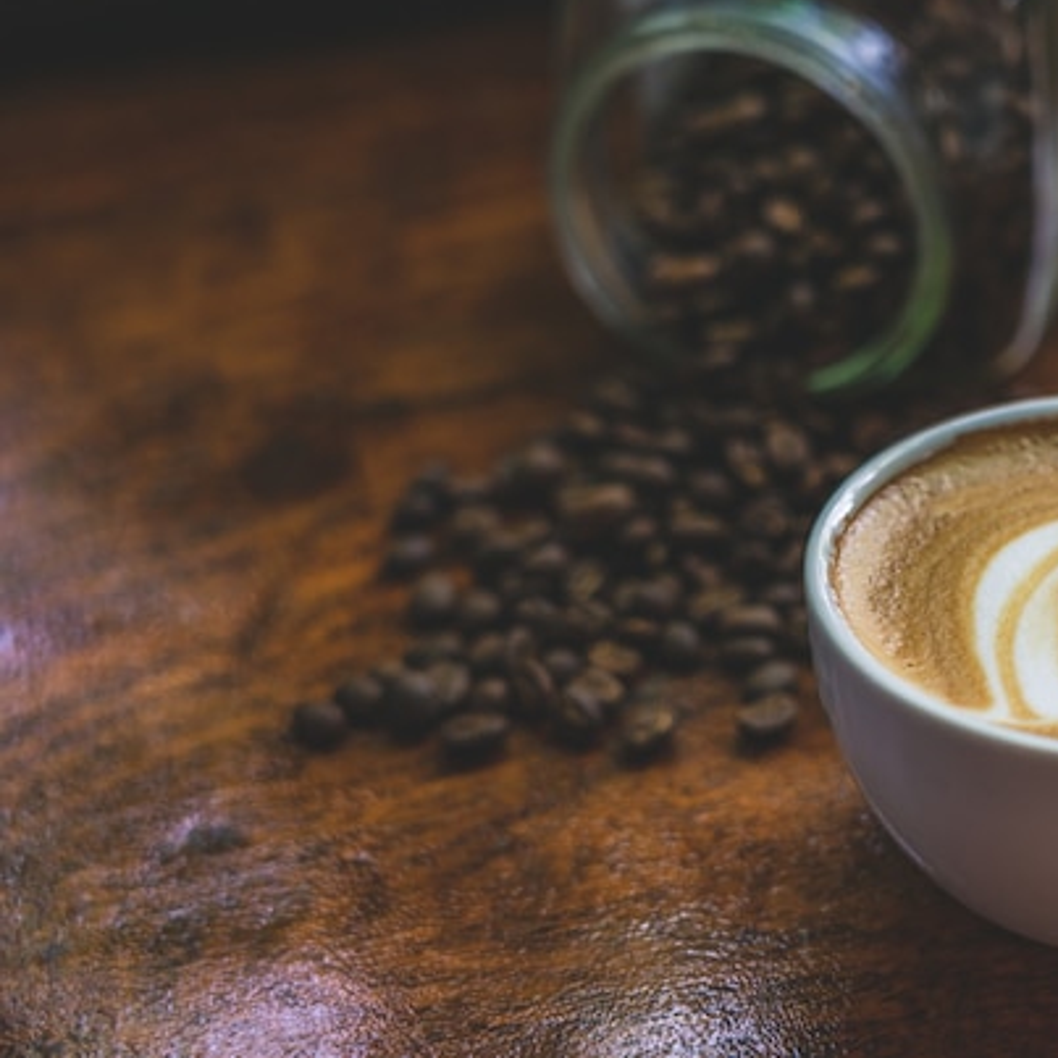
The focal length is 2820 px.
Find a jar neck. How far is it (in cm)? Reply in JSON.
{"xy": [796, 53], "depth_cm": 60.4}
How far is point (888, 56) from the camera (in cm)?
60.9
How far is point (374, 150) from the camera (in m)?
0.791
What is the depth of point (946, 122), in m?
0.613
